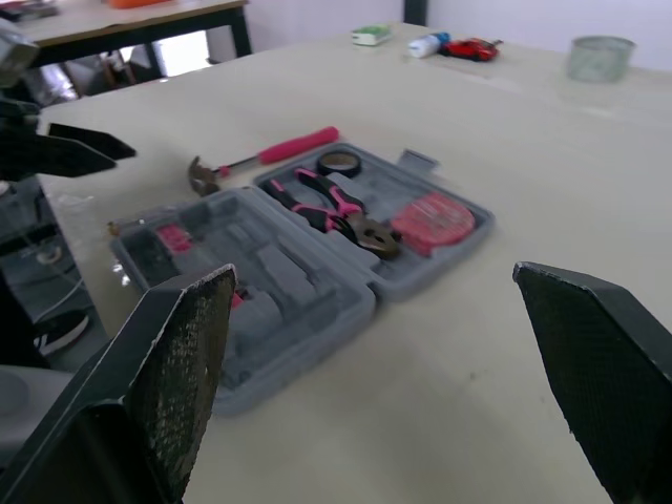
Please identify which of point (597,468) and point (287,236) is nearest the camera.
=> point (597,468)
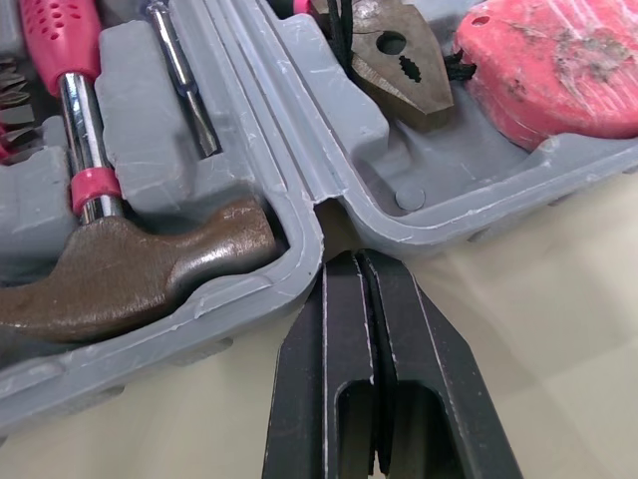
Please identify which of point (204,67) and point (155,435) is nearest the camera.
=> point (155,435)
